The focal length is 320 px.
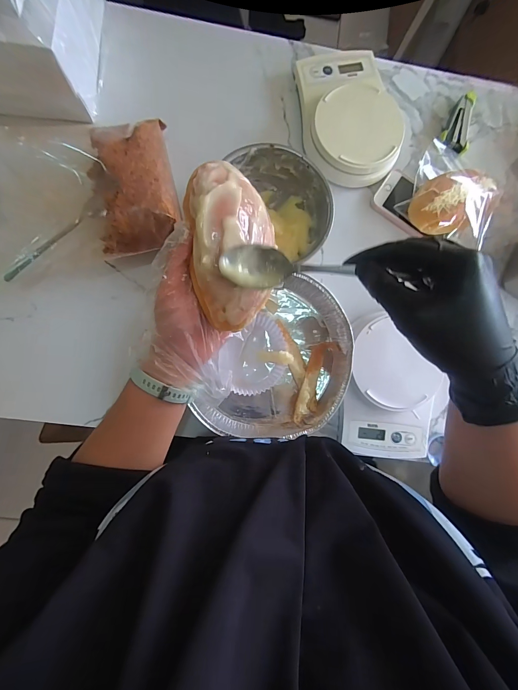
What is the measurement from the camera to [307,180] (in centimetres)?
41.9

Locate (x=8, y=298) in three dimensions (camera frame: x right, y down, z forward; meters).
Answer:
(-0.325, -0.060, 0.410)

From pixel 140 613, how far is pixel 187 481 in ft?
0.229

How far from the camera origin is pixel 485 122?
48.3cm

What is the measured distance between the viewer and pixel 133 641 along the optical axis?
12.2 cm

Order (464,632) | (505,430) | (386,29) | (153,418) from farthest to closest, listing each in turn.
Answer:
1. (386,29)
2. (153,418)
3. (505,430)
4. (464,632)

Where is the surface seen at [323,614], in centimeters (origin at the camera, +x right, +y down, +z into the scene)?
(3.0, 12.5, 14.6)

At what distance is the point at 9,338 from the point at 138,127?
31.4 cm

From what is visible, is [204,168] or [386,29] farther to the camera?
[386,29]

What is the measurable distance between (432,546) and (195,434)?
300 mm

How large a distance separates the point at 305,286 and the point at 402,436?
23.9 centimetres

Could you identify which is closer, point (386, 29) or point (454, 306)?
point (454, 306)

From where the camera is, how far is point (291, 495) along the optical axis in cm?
18.6

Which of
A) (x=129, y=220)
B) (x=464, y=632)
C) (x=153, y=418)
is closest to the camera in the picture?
(x=464, y=632)

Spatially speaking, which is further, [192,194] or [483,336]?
[192,194]

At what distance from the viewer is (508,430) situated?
0.779 feet

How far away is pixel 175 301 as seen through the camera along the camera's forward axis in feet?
0.840

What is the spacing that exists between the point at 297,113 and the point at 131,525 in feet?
1.785

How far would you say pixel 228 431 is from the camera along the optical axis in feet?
1.297

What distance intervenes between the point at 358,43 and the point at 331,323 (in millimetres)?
1636

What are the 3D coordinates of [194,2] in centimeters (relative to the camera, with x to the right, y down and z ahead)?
(-17.0, -90.4, 83.2)

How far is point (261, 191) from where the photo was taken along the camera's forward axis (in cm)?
44.3

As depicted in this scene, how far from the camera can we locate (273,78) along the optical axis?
0.462 meters
